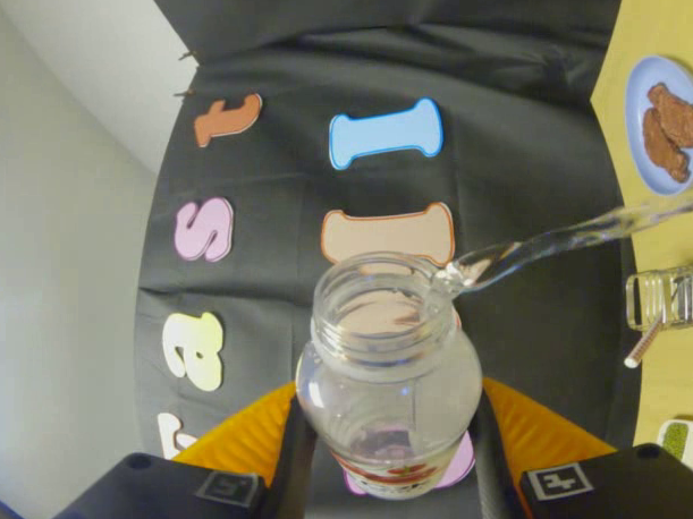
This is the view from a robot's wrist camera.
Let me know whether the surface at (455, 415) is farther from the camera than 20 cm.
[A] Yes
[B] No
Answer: [B]
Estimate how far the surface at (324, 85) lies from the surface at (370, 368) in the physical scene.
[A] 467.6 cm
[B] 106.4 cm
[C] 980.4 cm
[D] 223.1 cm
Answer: [B]
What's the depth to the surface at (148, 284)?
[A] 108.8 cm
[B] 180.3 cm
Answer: [A]
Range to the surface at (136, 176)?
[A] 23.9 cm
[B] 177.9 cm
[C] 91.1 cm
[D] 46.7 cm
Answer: [B]
